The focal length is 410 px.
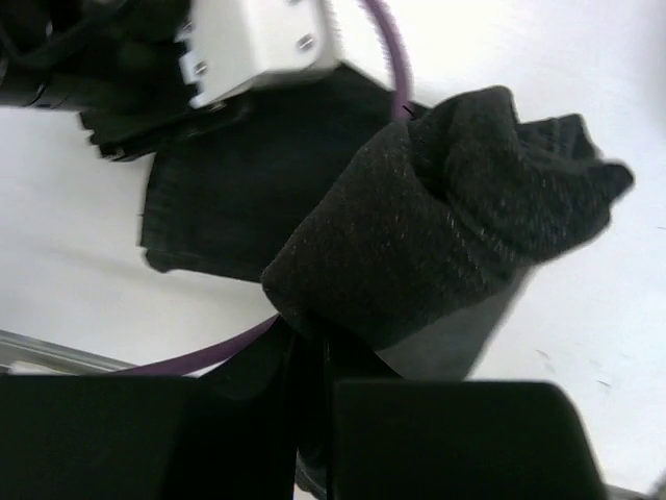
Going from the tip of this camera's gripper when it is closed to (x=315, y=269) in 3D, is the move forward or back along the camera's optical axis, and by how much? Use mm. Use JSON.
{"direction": "back", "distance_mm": 34}

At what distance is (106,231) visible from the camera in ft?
1.177

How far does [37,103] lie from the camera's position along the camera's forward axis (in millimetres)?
169

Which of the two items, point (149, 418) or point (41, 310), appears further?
point (41, 310)

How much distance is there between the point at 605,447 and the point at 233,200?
501 mm

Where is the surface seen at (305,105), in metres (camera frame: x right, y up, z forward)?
(-0.022, 0.118, 0.320)

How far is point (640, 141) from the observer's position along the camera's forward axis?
0.340 meters

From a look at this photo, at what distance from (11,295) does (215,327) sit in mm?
192

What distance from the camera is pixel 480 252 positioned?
11.4cm

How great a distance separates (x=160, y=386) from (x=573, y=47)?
38.4 centimetres

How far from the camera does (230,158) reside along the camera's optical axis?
327 mm

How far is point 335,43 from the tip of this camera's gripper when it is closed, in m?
0.118

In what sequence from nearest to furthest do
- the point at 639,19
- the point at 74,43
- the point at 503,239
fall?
the point at 503,239 → the point at 74,43 → the point at 639,19

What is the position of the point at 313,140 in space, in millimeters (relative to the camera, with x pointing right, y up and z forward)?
(-16, 93, 328)

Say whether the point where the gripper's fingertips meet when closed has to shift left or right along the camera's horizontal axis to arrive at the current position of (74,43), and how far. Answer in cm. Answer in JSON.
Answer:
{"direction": "left", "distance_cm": 9.4}

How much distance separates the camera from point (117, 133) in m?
0.226

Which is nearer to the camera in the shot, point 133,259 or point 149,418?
point 149,418

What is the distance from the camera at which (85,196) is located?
0.347 m

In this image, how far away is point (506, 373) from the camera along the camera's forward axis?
427 millimetres

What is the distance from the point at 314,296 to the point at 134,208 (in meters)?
0.294

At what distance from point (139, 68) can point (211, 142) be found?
129 millimetres

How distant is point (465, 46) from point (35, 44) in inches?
10.97

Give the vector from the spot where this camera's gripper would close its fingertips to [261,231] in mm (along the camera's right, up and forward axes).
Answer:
(-53, 37, 191)

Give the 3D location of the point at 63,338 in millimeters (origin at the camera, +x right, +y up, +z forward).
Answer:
(-265, -80, 397)

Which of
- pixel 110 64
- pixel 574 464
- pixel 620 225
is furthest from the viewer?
pixel 620 225

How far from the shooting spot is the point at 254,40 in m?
0.171

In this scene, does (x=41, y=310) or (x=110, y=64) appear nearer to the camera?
(x=110, y=64)
